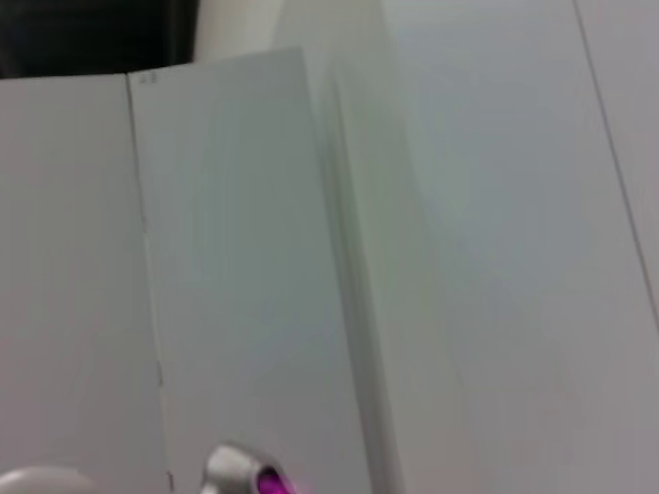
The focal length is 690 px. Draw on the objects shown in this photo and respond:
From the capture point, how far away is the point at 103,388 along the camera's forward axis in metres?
1.376

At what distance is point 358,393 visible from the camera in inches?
55.75

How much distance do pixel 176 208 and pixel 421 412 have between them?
0.658 metres

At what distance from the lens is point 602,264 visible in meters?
0.596

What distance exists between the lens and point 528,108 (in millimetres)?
676

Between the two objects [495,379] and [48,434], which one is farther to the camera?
[48,434]

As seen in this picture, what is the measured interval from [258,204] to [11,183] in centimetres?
50.4

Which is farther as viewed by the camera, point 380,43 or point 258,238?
point 258,238

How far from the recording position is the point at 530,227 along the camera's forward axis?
0.695 m

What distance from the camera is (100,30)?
4.483 meters

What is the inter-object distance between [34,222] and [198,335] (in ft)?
1.341

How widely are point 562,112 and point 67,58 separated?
4662 millimetres

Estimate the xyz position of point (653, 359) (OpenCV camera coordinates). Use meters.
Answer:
(0.256, 0.089, 0.547)

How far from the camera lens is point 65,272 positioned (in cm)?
141.0

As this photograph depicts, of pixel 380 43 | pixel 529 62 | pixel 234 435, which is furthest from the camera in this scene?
pixel 234 435

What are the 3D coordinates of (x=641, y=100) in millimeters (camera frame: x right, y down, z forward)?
(239, -112, 529)

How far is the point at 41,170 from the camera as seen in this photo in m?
1.443

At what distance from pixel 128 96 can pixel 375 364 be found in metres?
0.772

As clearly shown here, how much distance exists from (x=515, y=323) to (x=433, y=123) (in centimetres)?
28.9

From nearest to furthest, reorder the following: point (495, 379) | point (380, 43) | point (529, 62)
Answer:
1. point (529, 62)
2. point (495, 379)
3. point (380, 43)

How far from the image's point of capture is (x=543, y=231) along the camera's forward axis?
676 mm

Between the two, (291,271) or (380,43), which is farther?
(291,271)

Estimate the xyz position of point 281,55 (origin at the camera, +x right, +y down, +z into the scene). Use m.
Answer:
(-0.102, -0.406, 1.458)
